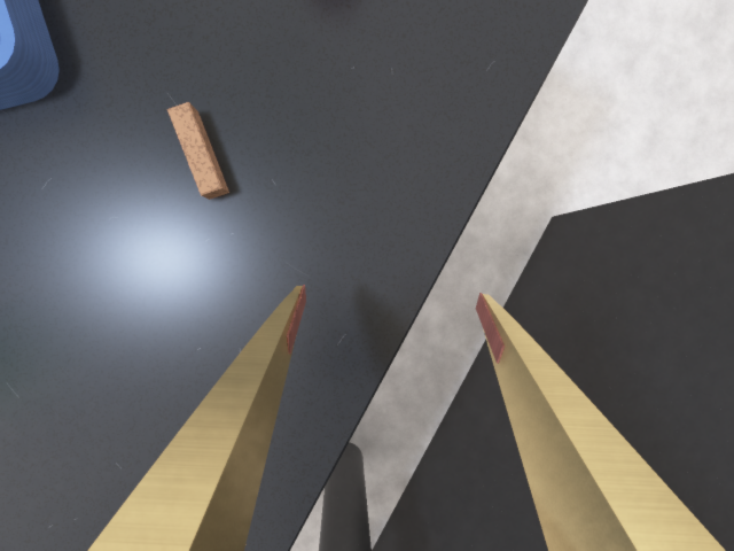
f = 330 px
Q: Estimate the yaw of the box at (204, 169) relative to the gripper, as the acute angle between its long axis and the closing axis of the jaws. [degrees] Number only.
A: 67
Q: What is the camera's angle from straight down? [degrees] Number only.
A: 4
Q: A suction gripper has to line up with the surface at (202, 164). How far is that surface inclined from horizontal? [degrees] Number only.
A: 0
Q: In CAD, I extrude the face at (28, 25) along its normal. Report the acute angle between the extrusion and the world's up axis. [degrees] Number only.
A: 90
